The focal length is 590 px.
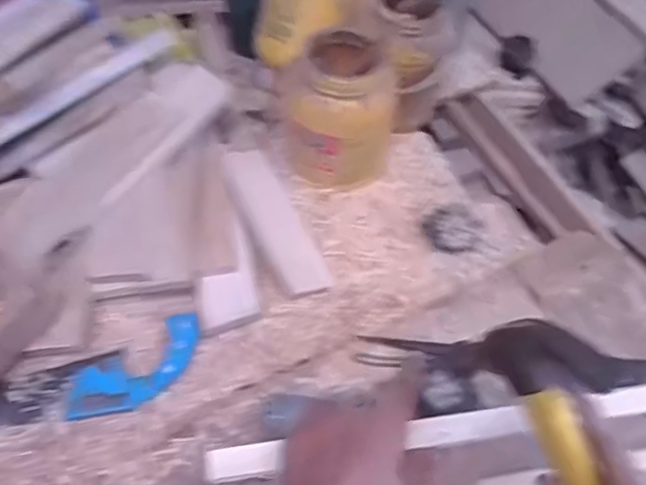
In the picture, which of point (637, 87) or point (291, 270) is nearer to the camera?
point (291, 270)

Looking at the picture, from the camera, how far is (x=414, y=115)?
3.593 feet

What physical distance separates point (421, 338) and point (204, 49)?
1.984ft

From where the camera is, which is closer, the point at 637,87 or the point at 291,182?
the point at 291,182

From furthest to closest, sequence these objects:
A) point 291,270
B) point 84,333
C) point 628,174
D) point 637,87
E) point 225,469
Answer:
point 628,174
point 637,87
point 291,270
point 84,333
point 225,469

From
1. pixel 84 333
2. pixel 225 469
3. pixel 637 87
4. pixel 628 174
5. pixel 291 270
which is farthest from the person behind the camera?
pixel 628 174

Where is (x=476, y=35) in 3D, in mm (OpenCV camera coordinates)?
(350, -471, 1338)

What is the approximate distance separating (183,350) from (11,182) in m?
0.324

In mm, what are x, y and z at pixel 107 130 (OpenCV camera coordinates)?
(-287, -149, 808)

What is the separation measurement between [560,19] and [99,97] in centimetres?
108.4

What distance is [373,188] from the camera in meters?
0.893

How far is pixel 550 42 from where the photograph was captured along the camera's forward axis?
1.429m

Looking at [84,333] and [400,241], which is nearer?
[84,333]

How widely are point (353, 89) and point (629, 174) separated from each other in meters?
1.098

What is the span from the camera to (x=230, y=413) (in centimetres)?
71.1

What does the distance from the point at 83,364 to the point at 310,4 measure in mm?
602

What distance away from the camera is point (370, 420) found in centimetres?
43.5

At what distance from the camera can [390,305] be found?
0.820m

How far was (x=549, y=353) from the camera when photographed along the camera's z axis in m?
0.386

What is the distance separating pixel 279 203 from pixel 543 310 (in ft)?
1.283

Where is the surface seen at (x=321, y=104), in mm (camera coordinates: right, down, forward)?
(-2, -178, 767)

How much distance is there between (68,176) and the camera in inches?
31.34

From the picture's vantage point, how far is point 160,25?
3.074ft
